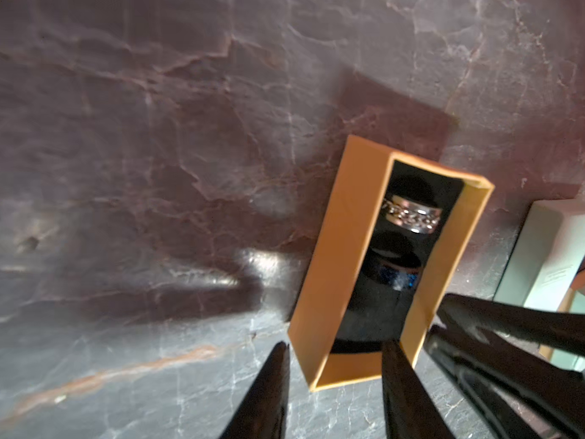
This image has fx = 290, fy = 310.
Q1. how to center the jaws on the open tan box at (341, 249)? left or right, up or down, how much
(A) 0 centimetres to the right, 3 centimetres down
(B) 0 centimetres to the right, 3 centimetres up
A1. B

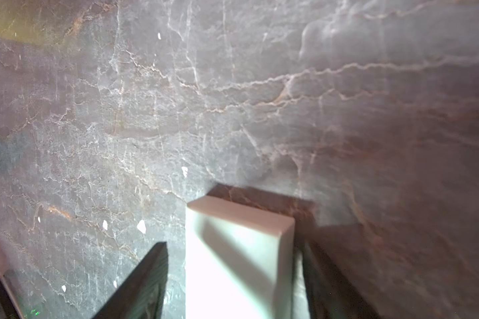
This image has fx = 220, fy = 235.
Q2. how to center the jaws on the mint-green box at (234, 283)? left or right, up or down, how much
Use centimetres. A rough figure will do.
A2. 0 centimetres to the right, 1 centimetre down

